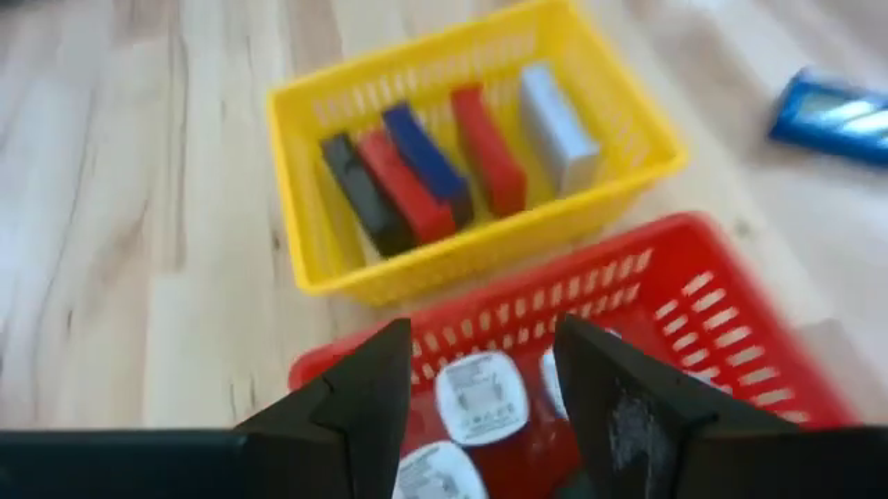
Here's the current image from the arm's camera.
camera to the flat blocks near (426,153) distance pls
~21.0 centimetres
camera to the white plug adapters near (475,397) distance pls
~15.7 centimetres
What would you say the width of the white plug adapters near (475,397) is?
~3.1 centimetres
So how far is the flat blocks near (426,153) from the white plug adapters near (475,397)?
~11.2 centimetres
